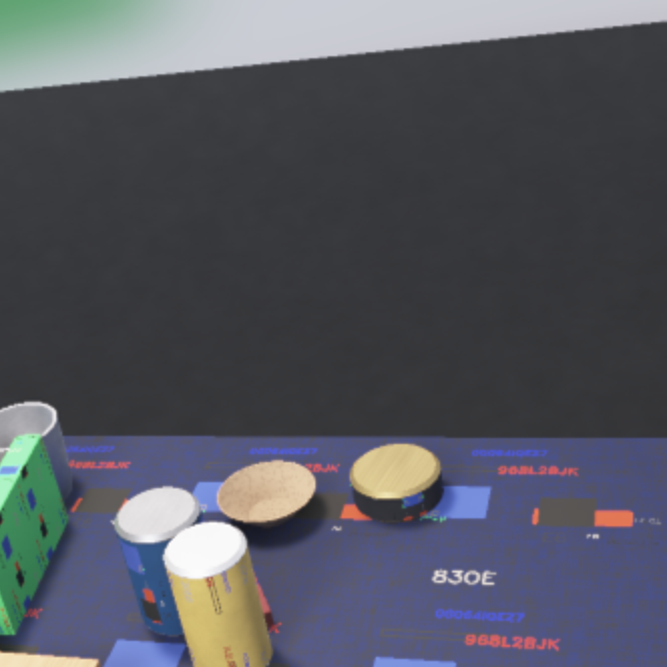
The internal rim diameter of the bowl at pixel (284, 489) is 0.09 m.
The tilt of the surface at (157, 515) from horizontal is 0°.
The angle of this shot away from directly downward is 61°.
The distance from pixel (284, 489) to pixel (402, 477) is 0.13 m.
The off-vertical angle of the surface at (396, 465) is 90°.
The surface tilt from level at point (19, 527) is 90°.
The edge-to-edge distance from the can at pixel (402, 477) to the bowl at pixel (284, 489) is 0.03 m.
